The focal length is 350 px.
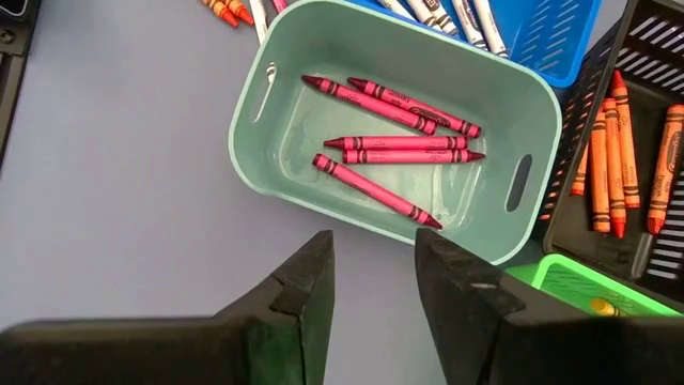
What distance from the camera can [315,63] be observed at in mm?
219

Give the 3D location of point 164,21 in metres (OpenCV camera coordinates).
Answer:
(-0.118, -0.113, 0.230)

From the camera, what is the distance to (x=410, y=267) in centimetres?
22.6

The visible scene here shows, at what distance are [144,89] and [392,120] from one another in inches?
6.42

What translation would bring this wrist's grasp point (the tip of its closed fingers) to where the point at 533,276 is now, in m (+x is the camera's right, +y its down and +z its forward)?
(0.085, 0.023, 0.064)

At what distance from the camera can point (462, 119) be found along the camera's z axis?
227mm

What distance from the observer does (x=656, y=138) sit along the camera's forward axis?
0.236m

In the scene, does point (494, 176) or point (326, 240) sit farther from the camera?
point (494, 176)

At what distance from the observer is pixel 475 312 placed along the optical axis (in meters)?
0.068

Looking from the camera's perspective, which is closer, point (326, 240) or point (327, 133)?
point (326, 240)

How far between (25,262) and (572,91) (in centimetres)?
35.9

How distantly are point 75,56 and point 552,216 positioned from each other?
0.997 feet

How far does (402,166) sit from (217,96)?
129 mm

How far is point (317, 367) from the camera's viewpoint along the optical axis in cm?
7.9

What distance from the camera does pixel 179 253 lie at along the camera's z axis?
0.726 ft

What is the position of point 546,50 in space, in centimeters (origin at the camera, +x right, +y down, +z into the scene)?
(12.0, -8.3, 20.3)

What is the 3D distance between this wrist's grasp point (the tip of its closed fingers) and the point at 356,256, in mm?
118

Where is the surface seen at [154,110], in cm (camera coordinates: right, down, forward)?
(-12.2, -5.3, 22.6)

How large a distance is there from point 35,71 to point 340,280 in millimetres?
240

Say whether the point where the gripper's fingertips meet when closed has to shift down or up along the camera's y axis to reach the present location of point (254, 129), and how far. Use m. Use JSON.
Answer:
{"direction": "up", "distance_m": 0.052}

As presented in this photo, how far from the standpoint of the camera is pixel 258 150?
199mm

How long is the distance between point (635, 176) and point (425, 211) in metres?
0.139

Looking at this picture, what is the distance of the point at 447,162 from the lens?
8.75 inches

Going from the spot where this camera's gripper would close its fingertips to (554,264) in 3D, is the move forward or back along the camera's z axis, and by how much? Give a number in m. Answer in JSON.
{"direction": "forward", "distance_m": 0.065}
